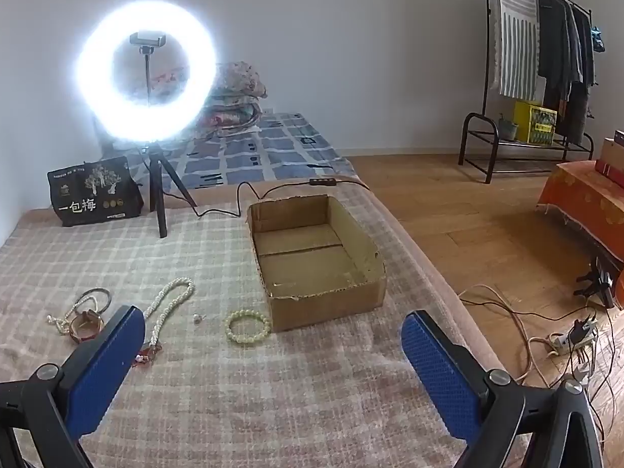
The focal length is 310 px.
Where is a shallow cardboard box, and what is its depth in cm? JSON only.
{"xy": [322, 270], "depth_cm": 49.9}
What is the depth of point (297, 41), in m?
1.612
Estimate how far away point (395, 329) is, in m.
0.386
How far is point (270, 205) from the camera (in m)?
0.596
